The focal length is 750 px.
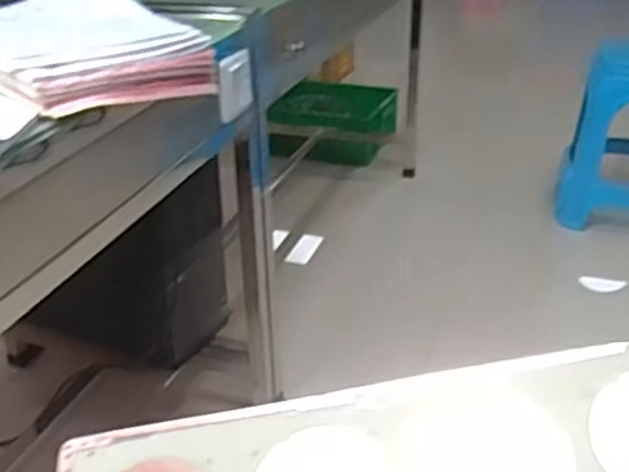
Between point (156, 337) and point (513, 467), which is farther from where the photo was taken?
point (156, 337)

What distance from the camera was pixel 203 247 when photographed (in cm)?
128.6

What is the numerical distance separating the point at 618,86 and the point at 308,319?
3.545 ft

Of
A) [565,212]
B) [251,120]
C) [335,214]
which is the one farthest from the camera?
[335,214]

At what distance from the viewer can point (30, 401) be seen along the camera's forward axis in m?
1.51

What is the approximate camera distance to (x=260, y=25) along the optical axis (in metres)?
1.07

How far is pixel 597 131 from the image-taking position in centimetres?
189.7

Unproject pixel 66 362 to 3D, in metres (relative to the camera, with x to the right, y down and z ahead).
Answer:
(-0.518, 0.263, 1.530)

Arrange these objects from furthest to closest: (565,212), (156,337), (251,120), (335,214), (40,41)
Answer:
(335,214), (565,212), (156,337), (251,120), (40,41)

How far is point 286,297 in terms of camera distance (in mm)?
2283

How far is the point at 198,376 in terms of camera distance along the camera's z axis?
1320mm

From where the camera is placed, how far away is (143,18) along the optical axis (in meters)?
0.85

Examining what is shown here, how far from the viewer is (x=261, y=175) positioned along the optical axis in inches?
45.92

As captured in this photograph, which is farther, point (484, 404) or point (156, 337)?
point (156, 337)

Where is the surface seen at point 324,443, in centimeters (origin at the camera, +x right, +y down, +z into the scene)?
(0.5, 10.0, 35.7)

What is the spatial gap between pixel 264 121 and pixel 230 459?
827 millimetres

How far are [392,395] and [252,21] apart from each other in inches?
30.78

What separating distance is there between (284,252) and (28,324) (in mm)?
901

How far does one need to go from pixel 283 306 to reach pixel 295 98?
2.256 ft

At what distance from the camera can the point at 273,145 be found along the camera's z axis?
2155 millimetres

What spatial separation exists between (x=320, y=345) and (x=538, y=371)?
1981 millimetres

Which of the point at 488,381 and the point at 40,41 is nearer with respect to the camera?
the point at 488,381

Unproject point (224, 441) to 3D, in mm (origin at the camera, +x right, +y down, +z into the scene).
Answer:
(-44, 101, 362)
